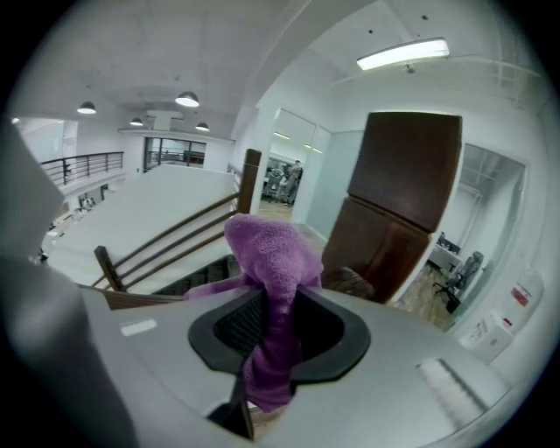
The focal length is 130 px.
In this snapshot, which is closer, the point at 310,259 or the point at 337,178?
the point at 310,259

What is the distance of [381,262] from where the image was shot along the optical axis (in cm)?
14.1

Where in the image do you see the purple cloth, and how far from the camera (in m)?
(267, 255), 0.094 m

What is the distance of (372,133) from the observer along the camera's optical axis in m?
0.144

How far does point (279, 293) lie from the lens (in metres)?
0.085

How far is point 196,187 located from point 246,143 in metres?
1.933

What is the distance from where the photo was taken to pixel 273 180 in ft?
14.950

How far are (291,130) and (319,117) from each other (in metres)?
0.657

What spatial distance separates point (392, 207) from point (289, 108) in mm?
2792

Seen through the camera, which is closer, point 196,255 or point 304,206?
point 196,255

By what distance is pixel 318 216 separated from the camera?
2.993 m

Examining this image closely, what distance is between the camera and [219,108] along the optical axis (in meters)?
3.966

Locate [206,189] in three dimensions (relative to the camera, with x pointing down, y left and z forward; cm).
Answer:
(-32.3, 81.1, 126.2)

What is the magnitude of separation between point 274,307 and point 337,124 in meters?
3.370

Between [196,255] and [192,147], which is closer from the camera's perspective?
[196,255]

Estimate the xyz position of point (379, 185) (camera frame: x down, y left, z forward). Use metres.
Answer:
(-0.043, -0.123, 0.143)

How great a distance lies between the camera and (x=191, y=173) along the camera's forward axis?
1.142 metres

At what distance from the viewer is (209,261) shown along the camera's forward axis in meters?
1.526
